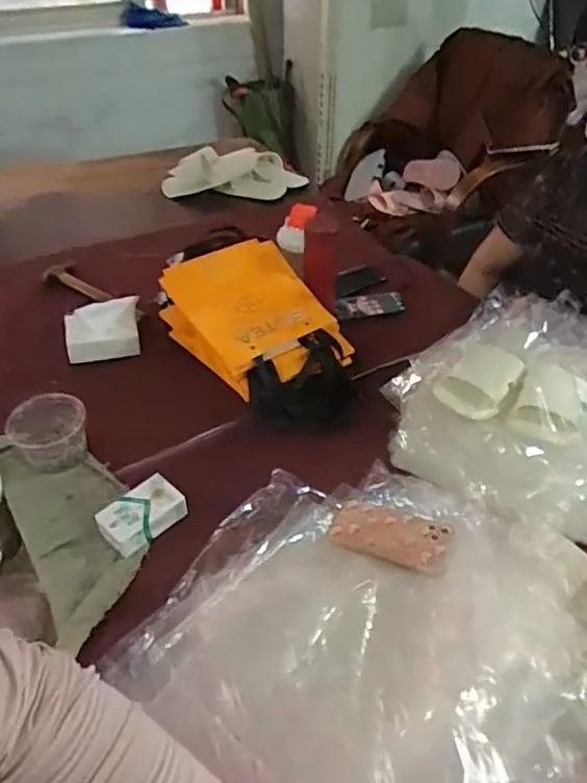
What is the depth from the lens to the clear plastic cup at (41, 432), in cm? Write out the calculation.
Edges: (5, 432), (86, 432)
True size across the line of sight ≈ 12.6 cm
Apparent size = 86 − 5 = 81 px
Focal length ≈ 600 px
Depth = focal length × true size / apparent size = 600 × 12.6 / 81 = 93.3 cm
